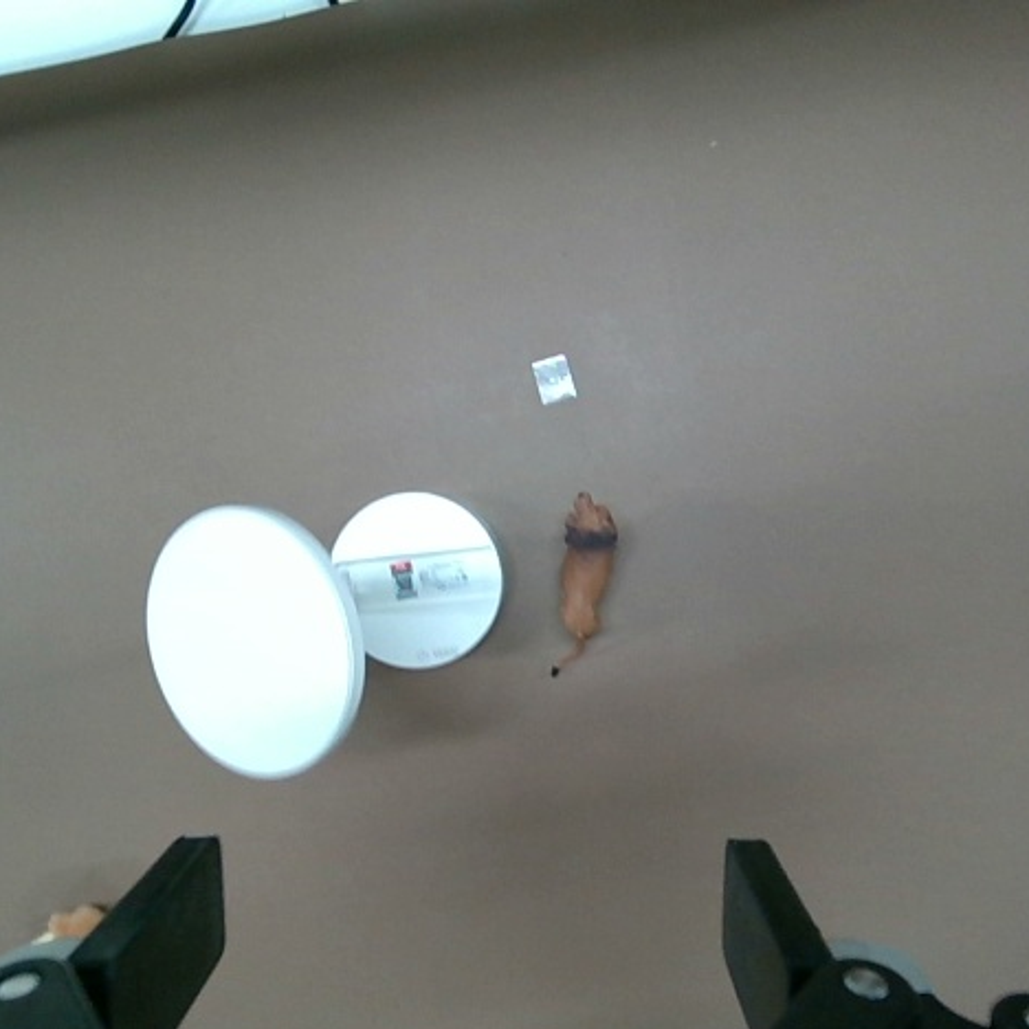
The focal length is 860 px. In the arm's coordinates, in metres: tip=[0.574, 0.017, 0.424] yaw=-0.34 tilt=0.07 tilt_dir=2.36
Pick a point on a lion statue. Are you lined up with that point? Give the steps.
Lion statue: pixel (590, 577)
Spot straight below the gripper: (557, 595)
Offset right in the image ≈ 0.022 m
Offset up in the image ≈ 0.014 m
Image right, in the arm's axes = (cos(yaw), sin(yaw)) = (cos(-0.34), sin(-0.34)) = (0.943, -0.333)
Image up, in the arm's axes = (-sin(yaw), cos(yaw)) = (0.333, 0.943)
Move = offset right · image right + offset up · image up = 0.022 · (0.943, -0.333) + 0.014 · (0.333, 0.943) = (0.025, 0.006) m
Target = tip + move = (0.574, 0.017) + (0.025, 0.006) = (0.599, 0.023) m
Distance to move = √(0.025² + 0.006²) = 0.026 m
Lined up (within 0.02 m)? 0.026 ≥ 0.02, so no
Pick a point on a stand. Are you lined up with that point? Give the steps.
Stand: pixel (421, 577)
Spot straight below the gripper: (557, 595)
Offset right in the image ≈ -0.092 m
Offset up in the image ≈ 0.013 m
Image right, in the arm's axes = (cos(yaw), sin(yaw)) = (cos(-0.34), sin(-0.34)) = (0.943, -0.333)
Image up, in the arm's axes = (-sin(yaw), cos(yaw)) = (0.333, 0.943)
Move = offset right · image right + offset up · image up = -0.092 · (0.943, -0.333) + 0.013 · (0.333, 0.943) = (-0.082, 0.043) m
Target = tip + move = (0.574, 0.017) + (-0.082, 0.043) = (0.492, 0.060) m
Distance to move = √((-0.082)² + 0.043²) = 0.093 m
Lined up (within 0.02 m)? 0.093 ≥ 0.02, so no
